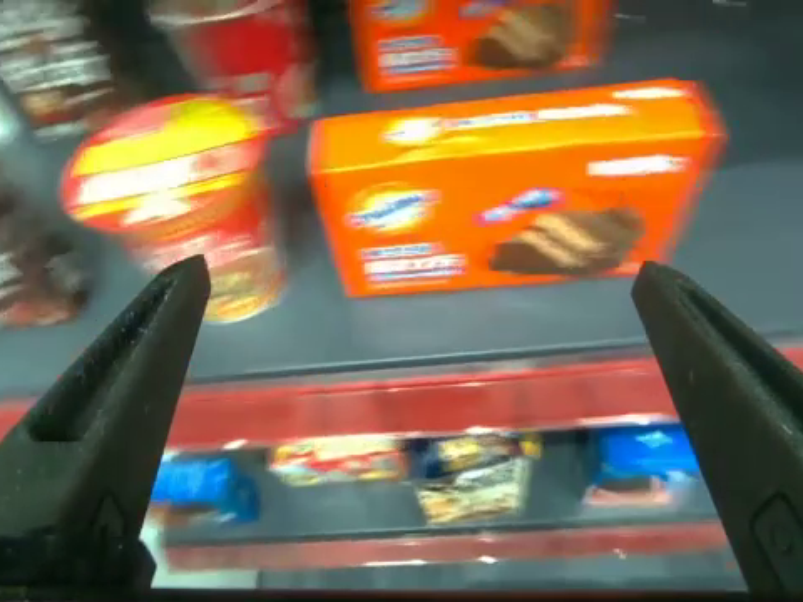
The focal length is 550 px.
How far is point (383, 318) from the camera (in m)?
0.320
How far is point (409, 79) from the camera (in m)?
0.437
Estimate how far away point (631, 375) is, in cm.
29.2
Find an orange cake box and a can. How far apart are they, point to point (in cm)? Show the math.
Orange cake box: pixel (529, 189), depth ≈ 25.9 cm
Can: pixel (164, 183), depth ≈ 25.3 cm
Gap across the image ≈ 16.9 cm
Depth gap = 25.9 − 25.3 = 0.6 cm
Straight-line distance = √(gap across the image² + depth gap²) = √(16.9² + 0.6²) = 16.9 cm
